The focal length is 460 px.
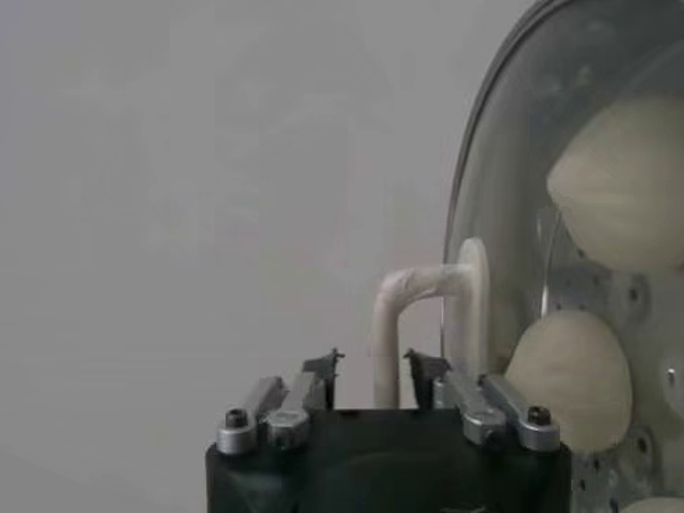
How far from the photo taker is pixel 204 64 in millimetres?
473

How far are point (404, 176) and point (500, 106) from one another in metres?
0.253

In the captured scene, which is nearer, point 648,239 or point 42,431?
point 648,239

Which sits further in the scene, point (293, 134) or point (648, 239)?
point (293, 134)

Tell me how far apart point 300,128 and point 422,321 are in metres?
0.237

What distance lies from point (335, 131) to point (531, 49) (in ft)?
1.010

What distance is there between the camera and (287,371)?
46.0 centimetres

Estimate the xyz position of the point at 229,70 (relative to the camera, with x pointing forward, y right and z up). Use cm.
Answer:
(47.5, -11.7, 19.2)

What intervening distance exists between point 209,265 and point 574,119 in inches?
13.59

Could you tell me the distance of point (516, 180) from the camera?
0.879 ft

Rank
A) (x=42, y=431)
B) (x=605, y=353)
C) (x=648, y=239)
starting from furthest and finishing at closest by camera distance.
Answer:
(x=42, y=431), (x=605, y=353), (x=648, y=239)

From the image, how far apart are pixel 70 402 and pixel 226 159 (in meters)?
0.276

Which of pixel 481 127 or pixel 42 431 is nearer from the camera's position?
pixel 481 127

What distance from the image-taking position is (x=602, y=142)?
0.608 feet

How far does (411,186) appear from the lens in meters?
0.479

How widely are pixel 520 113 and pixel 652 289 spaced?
107 mm

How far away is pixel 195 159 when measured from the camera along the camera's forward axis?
0.462m

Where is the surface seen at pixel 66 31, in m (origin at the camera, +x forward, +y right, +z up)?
(0.454, -0.273, 0.222)

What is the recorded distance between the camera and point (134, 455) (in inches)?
17.35

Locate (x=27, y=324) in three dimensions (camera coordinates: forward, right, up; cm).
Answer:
(43.1, -29.5, -6.3)

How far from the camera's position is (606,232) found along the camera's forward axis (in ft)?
0.610

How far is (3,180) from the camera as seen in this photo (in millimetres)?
436

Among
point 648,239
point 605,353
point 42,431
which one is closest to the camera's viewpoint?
point 648,239
